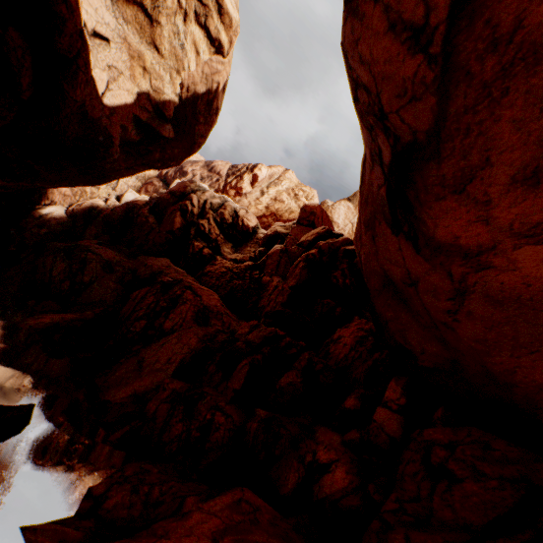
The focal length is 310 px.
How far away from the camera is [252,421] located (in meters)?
12.8

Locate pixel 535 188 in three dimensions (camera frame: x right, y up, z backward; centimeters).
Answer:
(408, 127, -481)

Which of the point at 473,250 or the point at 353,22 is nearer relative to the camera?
the point at 353,22

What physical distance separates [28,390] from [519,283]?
18.6 m

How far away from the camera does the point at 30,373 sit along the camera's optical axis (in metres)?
15.7

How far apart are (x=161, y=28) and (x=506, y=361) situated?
20.6 metres

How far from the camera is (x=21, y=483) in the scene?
9.58m

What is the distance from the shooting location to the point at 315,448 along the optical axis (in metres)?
11.2

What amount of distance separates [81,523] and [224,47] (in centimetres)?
2415

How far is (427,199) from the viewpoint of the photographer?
636 centimetres

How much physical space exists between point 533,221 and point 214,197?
114ft

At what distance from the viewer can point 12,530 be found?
811 centimetres

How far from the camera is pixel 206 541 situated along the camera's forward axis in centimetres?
749

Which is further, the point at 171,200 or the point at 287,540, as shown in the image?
the point at 171,200

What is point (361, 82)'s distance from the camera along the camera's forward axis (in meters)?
6.14

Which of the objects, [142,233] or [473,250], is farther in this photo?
[142,233]

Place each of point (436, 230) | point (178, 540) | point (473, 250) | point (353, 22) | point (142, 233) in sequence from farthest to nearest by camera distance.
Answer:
point (142, 233) → point (178, 540) → point (436, 230) → point (473, 250) → point (353, 22)

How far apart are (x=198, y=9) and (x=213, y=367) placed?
19.0 metres

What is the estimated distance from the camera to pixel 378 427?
11.0 meters

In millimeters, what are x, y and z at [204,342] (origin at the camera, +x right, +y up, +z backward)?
(-4137, -4454, -19354)

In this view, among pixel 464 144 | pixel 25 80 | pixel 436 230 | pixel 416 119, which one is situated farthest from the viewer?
pixel 25 80

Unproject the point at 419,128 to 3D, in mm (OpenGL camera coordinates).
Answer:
(2498, 2392, -5352)

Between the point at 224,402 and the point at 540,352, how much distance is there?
1132cm
